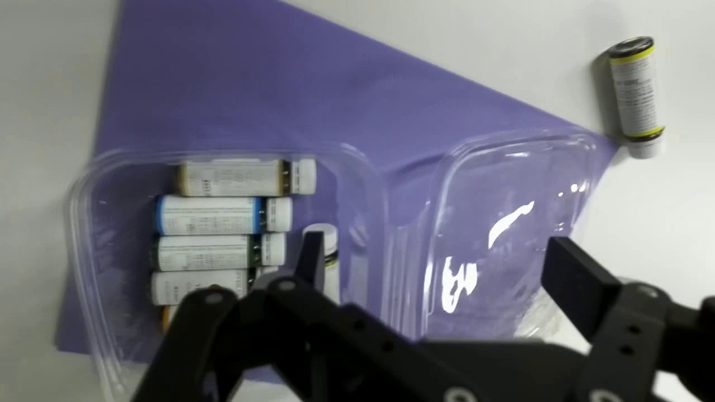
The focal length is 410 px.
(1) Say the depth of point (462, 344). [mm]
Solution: 96 mm
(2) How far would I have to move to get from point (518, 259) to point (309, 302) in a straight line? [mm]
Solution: 245 mm
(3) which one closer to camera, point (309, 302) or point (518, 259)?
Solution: point (309, 302)
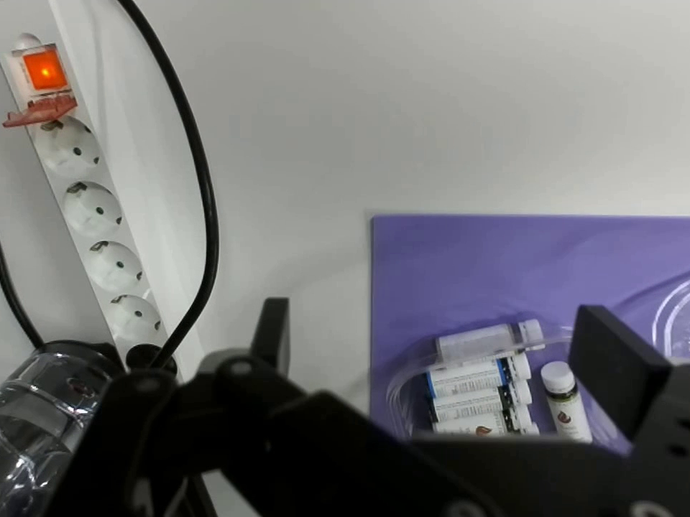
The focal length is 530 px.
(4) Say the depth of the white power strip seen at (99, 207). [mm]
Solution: 349 mm
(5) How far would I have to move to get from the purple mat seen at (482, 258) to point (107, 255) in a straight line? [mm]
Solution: 263 mm
